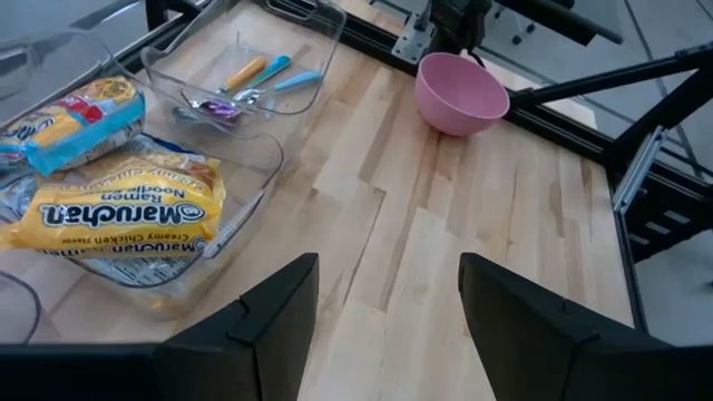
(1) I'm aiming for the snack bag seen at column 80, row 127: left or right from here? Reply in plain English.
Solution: For alignment with the snack bag seen at column 80, row 127, the direction of travel is left.
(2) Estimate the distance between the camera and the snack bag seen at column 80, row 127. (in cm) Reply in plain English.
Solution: The image puts the snack bag seen at column 80, row 127 at a depth of 27.9 cm.
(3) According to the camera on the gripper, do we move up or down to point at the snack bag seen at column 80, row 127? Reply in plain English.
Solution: To line up on the snack bag seen at column 80, row 127, the camera view shows the gripper should go up.
